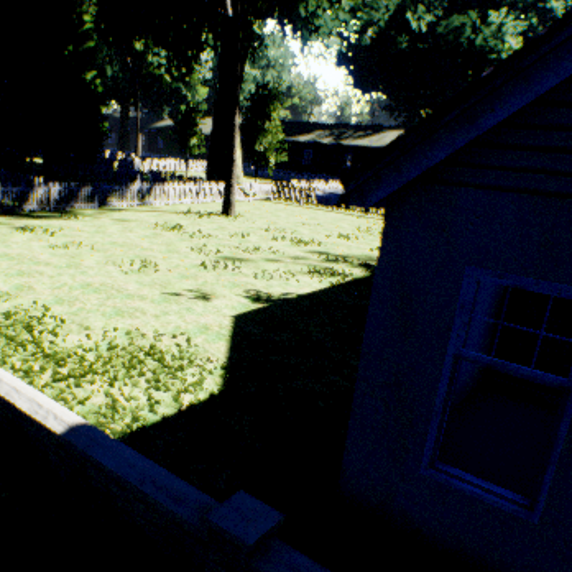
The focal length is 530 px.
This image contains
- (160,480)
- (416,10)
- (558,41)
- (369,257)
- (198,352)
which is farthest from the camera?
(416,10)

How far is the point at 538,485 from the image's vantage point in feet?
15.4

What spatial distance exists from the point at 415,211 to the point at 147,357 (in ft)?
18.7

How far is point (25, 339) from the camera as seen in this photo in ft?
29.5

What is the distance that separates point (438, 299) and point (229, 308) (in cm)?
793

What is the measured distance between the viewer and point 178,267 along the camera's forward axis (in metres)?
15.7

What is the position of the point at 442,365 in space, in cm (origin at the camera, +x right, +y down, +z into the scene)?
(140, 74, 494)

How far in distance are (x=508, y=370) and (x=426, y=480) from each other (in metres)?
1.38

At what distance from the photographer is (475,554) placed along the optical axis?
5.02 meters

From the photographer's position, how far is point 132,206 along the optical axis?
27994mm

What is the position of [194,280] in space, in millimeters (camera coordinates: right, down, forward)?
(-2597, -125, 14441)

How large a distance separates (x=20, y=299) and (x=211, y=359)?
5053mm

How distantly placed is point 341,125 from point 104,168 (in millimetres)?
31135

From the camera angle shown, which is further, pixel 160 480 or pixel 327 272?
pixel 327 272

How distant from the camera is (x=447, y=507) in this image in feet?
16.8

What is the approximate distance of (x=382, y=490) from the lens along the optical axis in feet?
18.0

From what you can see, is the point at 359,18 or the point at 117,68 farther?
the point at 117,68

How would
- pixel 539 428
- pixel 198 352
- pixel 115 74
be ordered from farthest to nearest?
pixel 115 74 → pixel 198 352 → pixel 539 428

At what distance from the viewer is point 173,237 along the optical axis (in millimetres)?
20350

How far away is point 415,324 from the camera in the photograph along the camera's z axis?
16.5 feet

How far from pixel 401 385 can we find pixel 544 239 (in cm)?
180

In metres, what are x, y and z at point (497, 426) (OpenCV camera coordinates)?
(3.10, 2.13, 8.12)

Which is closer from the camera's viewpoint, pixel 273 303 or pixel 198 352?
pixel 198 352
